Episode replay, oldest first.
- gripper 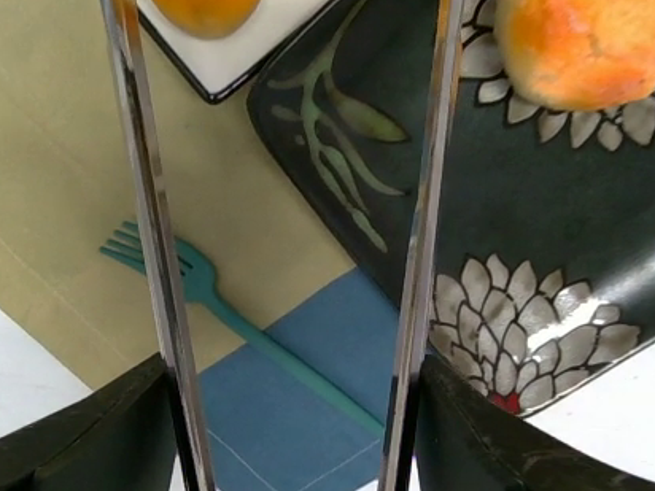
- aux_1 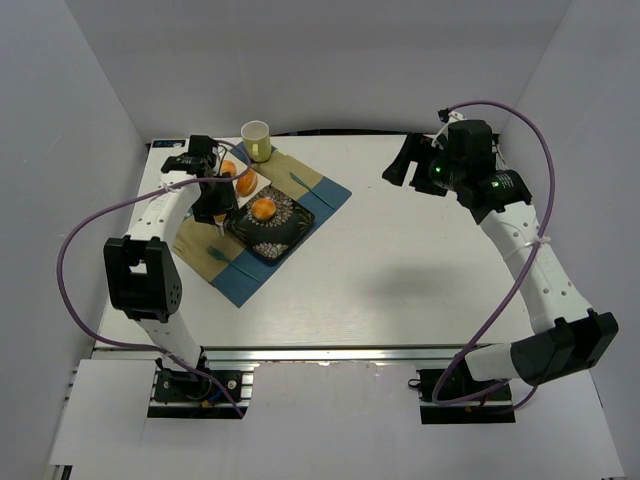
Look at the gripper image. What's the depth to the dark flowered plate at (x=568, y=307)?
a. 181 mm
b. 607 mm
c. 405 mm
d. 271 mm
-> d
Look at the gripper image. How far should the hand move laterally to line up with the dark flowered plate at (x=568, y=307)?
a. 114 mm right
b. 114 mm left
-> a
